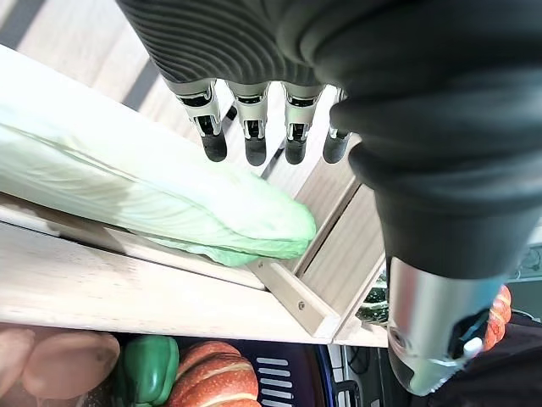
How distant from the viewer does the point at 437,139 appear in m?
0.042

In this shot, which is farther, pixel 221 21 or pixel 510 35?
pixel 221 21

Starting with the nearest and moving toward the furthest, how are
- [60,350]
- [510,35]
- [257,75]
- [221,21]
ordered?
[510,35] < [221,21] < [257,75] < [60,350]

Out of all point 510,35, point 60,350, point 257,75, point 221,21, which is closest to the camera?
point 510,35

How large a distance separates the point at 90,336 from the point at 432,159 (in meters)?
0.357

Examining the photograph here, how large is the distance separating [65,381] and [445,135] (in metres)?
0.366

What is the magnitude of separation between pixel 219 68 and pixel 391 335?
0.301ft

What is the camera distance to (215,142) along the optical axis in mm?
153

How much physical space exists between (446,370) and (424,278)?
29 mm

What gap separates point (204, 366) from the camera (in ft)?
1.109

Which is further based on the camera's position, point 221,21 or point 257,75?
point 257,75

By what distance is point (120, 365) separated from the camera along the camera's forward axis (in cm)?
29.2

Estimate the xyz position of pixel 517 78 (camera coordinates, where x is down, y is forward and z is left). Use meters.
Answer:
(-0.020, 0.037, -0.034)

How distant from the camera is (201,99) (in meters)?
0.119

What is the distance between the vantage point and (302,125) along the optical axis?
0.151 metres

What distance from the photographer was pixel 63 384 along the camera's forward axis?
26.1cm

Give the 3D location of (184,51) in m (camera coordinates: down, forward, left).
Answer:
(-0.049, 0.077, 0.027)

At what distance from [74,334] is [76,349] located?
0.050 ft

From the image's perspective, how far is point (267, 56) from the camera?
0.074 metres

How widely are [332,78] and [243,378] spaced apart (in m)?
0.372

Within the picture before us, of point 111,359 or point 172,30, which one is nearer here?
point 172,30

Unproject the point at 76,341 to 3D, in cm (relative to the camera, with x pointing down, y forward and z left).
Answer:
(12.4, 27.3, 20.4)

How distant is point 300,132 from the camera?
157 mm
